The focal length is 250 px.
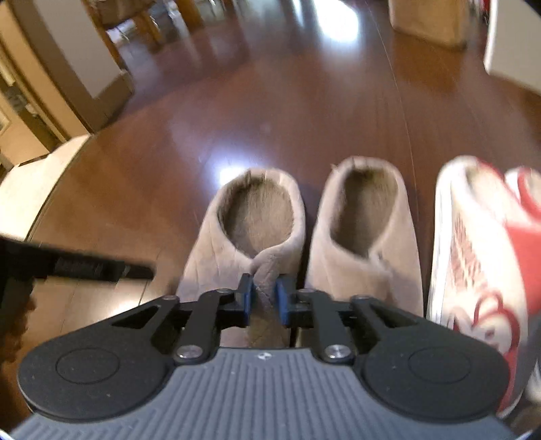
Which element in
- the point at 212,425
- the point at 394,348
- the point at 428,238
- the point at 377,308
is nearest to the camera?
the point at 212,425

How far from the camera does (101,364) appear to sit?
1.77 inches

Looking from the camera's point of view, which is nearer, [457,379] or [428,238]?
[457,379]

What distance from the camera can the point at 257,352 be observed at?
0.059 m

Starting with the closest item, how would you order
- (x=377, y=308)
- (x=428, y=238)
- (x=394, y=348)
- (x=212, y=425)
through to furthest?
(x=212, y=425) → (x=394, y=348) → (x=377, y=308) → (x=428, y=238)

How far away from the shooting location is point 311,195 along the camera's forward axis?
31.3 cm

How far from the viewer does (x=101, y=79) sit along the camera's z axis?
1.698 feet

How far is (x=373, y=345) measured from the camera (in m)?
0.065

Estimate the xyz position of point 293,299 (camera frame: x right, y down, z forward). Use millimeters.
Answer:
(10, 32, 105)

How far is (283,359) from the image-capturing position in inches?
2.23

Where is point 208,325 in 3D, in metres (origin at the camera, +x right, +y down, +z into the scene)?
(-0.019, 0.031, 0.072)

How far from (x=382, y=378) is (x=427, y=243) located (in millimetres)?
255

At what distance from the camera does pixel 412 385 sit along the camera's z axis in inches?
1.61

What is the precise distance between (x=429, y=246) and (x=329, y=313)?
231 mm

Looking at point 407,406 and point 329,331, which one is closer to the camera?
point 407,406

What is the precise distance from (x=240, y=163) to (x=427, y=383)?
363mm

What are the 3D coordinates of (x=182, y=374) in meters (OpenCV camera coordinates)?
(-0.020, 0.035, 0.048)

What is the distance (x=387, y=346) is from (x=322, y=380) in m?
0.022

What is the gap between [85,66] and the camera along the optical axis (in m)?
0.452

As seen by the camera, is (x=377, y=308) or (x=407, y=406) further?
(x=377, y=308)

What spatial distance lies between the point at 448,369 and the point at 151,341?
8.0 centimetres

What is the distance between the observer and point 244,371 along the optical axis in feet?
0.169

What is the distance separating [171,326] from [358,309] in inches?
2.62
